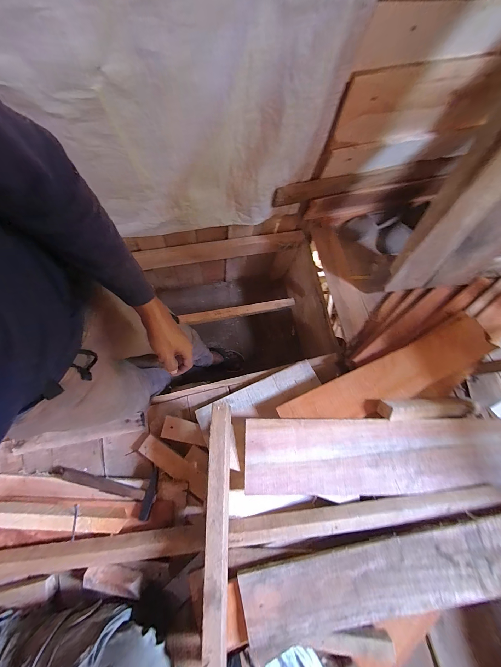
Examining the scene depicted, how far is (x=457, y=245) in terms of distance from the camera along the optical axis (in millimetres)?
662

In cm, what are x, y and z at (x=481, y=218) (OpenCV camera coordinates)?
(53.7, -26.7, 58.1)

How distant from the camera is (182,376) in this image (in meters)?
1.202

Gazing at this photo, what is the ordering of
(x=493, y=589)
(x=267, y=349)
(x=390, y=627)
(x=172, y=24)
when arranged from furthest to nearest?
1. (x=267, y=349)
2. (x=390, y=627)
3. (x=493, y=589)
4. (x=172, y=24)

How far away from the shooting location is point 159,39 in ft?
1.364

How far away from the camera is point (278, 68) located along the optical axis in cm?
47.4

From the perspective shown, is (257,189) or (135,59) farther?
(257,189)

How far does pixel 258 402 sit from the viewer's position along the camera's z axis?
2.513 ft

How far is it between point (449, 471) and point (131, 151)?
1.120 metres

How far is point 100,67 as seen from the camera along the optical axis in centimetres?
42.8

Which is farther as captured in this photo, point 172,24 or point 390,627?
point 390,627

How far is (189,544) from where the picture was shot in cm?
60.6

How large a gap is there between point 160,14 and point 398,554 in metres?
1.113

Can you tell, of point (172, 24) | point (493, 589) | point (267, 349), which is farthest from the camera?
point (267, 349)

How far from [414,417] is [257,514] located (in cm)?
47.5

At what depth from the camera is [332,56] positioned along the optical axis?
461 millimetres

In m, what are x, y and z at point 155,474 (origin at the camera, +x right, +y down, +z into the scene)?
(-0.264, 0.391, 0.691)

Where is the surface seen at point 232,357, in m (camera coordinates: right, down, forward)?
(-0.091, 0.120, 1.253)

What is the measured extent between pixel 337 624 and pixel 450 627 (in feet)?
1.572

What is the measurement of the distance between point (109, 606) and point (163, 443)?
0.339 meters

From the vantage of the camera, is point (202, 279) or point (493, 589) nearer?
point (493, 589)

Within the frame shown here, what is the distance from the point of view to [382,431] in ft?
2.149

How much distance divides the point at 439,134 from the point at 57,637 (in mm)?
1472
